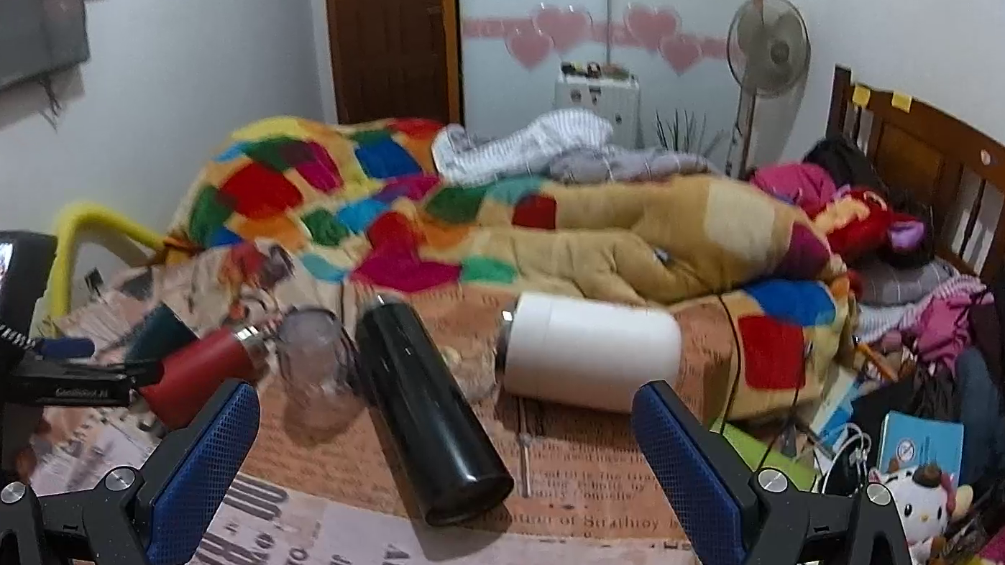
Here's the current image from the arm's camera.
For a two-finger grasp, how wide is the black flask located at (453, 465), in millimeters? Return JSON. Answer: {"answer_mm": 57}
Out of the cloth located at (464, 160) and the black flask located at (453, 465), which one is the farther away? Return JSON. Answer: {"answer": "cloth"}
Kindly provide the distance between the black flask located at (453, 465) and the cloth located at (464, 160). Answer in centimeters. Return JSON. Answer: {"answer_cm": 87.0}
